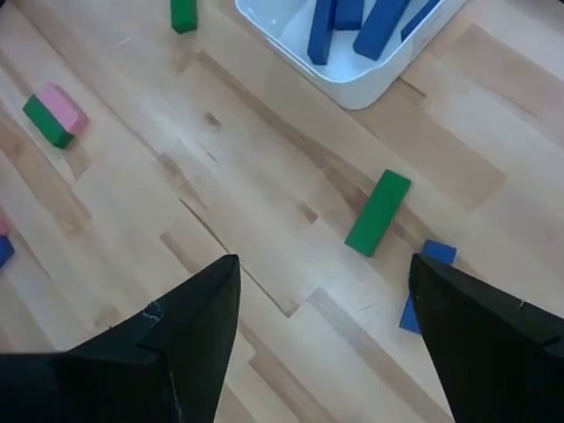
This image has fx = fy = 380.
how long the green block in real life about 7.4 cm
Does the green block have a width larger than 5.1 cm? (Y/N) N
